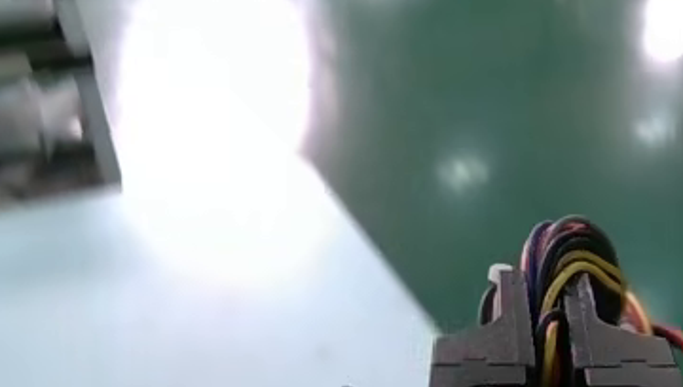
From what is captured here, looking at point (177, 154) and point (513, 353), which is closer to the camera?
point (513, 353)

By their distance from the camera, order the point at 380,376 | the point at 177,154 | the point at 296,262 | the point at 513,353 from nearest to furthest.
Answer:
the point at 513,353 < the point at 380,376 < the point at 296,262 < the point at 177,154

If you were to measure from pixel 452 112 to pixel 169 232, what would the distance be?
2.03 m

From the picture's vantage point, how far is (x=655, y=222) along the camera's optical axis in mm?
2240

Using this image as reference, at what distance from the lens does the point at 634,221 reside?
7.411 ft

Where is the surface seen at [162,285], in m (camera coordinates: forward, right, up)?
(0.852, -0.172, -0.093)

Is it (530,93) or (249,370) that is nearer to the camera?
(249,370)

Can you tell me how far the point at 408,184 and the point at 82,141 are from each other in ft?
3.40

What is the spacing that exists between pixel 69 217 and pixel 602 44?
2.75 m

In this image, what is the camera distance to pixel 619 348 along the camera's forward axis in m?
0.13

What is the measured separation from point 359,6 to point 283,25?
1.213 feet

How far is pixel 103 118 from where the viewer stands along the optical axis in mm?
1315

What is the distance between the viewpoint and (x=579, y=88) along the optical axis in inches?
116.91

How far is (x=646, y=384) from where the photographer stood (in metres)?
0.12

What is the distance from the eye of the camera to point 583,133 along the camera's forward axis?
268.8 cm

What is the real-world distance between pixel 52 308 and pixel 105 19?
2992 mm

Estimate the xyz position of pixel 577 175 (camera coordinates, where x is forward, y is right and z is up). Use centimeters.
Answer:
(248.2, 72.4, 5.9)

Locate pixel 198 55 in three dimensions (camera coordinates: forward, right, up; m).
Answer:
(3.305, -0.511, 0.501)

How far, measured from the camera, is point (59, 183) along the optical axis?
1.60 metres

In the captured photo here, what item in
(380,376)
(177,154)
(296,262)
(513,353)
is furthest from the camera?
(177,154)

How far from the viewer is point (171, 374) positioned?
74.5 cm

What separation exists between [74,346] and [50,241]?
174 mm

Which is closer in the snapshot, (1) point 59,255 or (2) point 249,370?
(2) point 249,370
